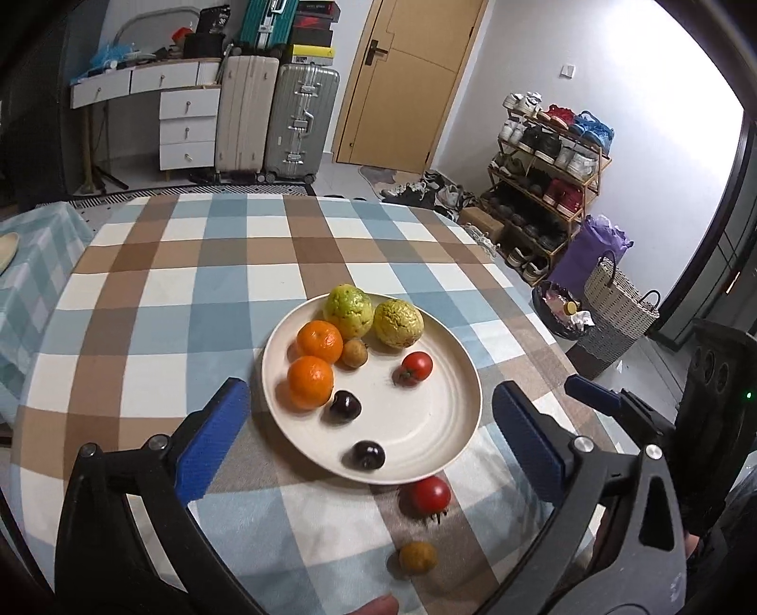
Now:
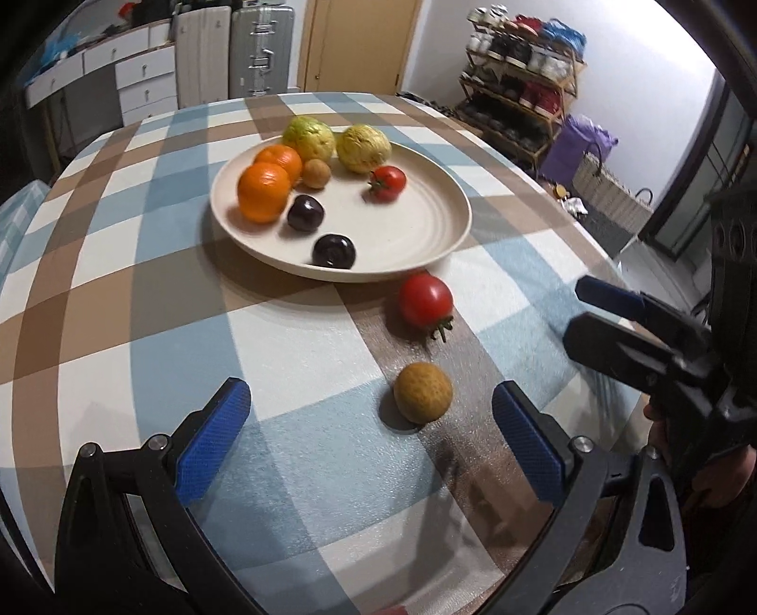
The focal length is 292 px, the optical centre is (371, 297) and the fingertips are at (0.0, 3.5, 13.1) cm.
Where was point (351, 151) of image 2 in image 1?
[388, 332]
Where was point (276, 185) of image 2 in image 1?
[322, 384]
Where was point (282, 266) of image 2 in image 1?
[323, 463]
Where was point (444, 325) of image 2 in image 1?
[442, 511]
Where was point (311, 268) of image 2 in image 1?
[348, 470]
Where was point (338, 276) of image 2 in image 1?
[369, 480]
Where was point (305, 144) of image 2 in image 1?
[348, 324]
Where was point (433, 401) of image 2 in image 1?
[424, 567]
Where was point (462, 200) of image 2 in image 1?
[477, 390]
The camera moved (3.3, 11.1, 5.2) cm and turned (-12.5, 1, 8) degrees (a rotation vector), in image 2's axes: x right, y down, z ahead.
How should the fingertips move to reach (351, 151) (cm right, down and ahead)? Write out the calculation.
Same point in image 1: (388, 332)
Lens distortion: too large to triangulate
Estimated depth ≈ 26.3 cm
Right of the camera ≈ -2.0 cm
Down from the camera ≈ -14.5 cm
From the fingertips = (right, down, depth) - fingertips = (-2.0, -14.5, 26.3) - (0.0, 3.5, 13.1) = (-2.0, -18.0, 13.2) cm
Between the fingers? no
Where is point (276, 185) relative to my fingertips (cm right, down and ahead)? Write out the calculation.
Same point in image 1: (322, 384)
Lens distortion: too large to triangulate
Estimated depth ≈ 19.6 cm
Right of the camera ≈ -7.1 cm
Down from the camera ≈ -8.3 cm
From the fingertips = (right, down, depth) - fingertips = (-7.1, -8.3, 19.6) - (0.0, 3.5, 13.1) = (-7.1, -11.8, 6.5) cm
Between the fingers? no
